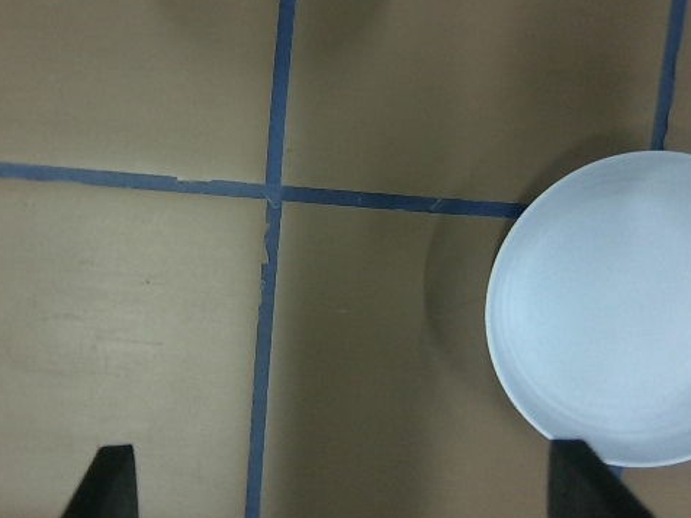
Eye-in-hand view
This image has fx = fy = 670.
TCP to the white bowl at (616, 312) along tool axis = 27.8 centimeters
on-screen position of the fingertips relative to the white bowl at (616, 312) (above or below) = below
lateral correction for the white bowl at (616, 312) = right
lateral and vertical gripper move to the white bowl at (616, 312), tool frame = 20.1 centimeters to the right; 3.8 centimeters down
